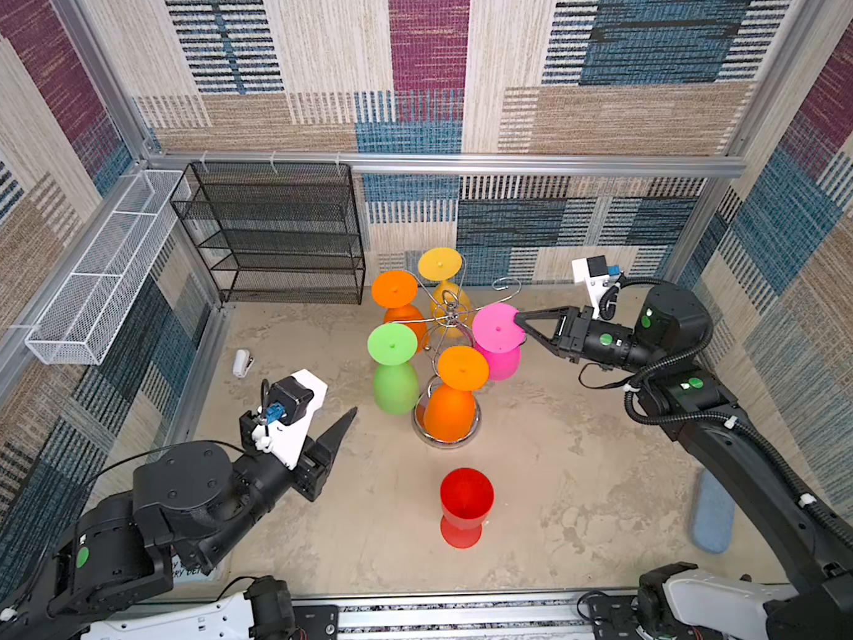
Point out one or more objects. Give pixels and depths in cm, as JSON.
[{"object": "red wine glass", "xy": [466, 499], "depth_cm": 79.6}, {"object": "white wire mesh basket", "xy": [80, 320], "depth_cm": 72.0}, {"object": "small white stapler", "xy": [243, 360], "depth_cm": 105.3}, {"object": "black wire mesh shelf", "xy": [268, 232], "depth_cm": 112.6}, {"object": "yellow wine glass", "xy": [452, 311], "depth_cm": 74.1}, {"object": "chrome wine glass rack", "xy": [450, 443], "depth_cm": 96.4}]
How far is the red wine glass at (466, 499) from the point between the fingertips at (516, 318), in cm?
33.1
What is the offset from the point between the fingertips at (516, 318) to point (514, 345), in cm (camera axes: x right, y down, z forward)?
-0.3, 4.0, -0.1
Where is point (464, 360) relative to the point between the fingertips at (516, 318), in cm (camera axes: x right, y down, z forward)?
-7.4, 6.1, 1.0
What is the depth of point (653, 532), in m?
0.85
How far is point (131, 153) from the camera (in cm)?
92.4
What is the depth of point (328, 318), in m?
1.18
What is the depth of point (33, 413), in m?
0.68
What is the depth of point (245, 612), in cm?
63.2
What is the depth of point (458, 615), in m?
0.78
